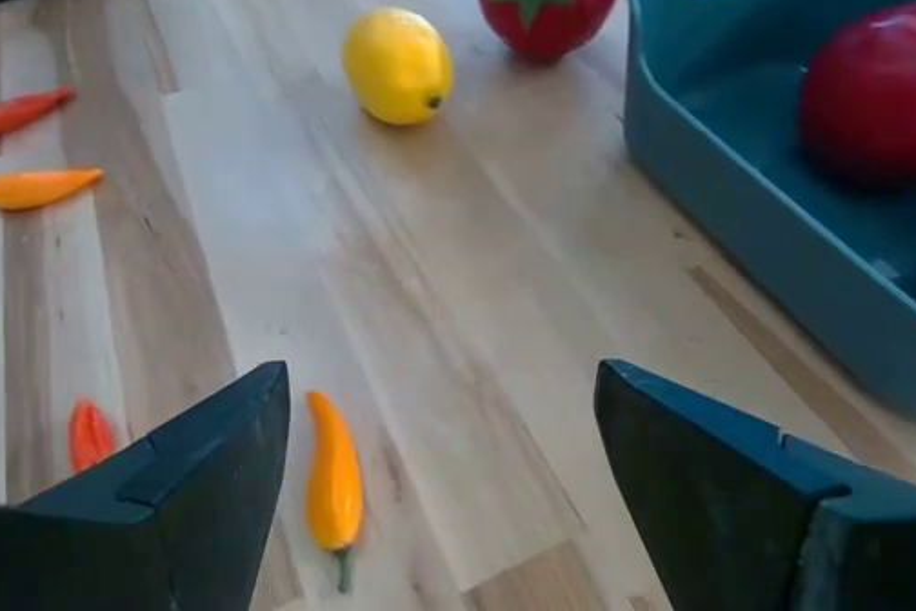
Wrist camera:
A tool is carried from the yellow lemon straight over to the red tomato located at x=886, y=82. Does it head right or left in the picture?
Answer:
right
Which thirds line would the blue-grey basket located at x=829, y=246 have to cross the centre of the frame to reach: left or right?
Answer:
left
If you stood in front of the camera facing into its lens, which hand would be on the side of the thin orange pepper located at x=13, y=113: right or left?
Answer:
right
If the image centre were the origin and the x-axis pointed left, would the red tomato located at x=886, y=82's x value be negative or positive?
Answer:
negative
The thin orange pepper located at x=13, y=113 is not as close as the yellow lemon to which side edge of the photo, left or right?
Answer:
right
